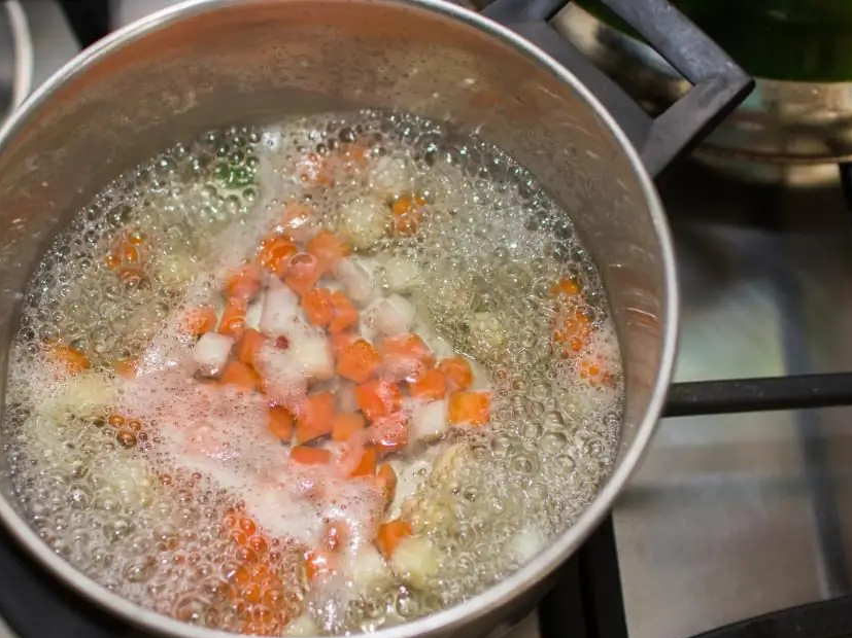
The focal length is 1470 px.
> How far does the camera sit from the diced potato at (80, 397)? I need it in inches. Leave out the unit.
19.4
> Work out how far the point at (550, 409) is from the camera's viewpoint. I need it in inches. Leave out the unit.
19.3
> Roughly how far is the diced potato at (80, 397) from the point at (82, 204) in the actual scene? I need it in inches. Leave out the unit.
2.9
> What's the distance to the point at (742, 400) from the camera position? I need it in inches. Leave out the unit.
18.8
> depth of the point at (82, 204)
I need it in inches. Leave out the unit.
20.6
